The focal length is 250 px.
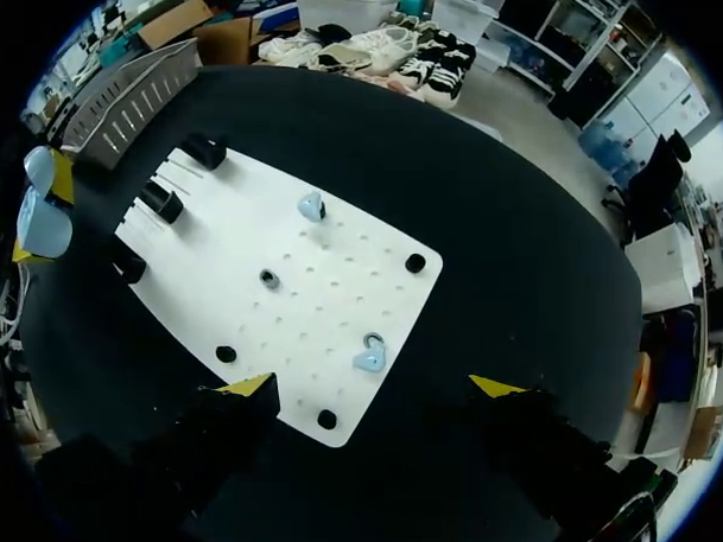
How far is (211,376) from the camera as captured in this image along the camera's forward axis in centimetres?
15.0

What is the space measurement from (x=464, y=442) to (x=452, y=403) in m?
0.038

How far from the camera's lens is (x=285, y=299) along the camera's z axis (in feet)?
0.539

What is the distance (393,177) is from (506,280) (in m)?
0.133

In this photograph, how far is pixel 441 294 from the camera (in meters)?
0.181

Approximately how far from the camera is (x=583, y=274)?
0.661 ft

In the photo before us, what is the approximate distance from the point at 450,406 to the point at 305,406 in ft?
0.343

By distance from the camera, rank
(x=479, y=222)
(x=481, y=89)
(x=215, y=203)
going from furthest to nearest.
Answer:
(x=481, y=89) → (x=479, y=222) → (x=215, y=203)

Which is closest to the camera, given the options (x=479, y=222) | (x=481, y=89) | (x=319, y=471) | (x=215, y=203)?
(x=319, y=471)

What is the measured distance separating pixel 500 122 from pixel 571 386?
190.0 centimetres

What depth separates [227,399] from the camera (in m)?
0.067

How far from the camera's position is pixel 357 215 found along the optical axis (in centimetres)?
18.6

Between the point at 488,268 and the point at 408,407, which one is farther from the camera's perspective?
the point at 488,268

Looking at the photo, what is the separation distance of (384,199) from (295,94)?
186 mm

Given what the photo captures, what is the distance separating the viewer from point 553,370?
169 millimetres

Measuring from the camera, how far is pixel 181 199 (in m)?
0.181

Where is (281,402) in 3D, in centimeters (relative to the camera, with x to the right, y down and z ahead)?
(-5.4, 8.7, 14.5)

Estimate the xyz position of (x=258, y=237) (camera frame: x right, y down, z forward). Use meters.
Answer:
(-0.077, -0.026, 0.175)

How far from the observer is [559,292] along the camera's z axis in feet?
0.629

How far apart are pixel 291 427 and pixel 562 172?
214.2cm

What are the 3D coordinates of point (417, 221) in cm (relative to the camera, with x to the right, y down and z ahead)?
(4.5, -4.1, 19.6)
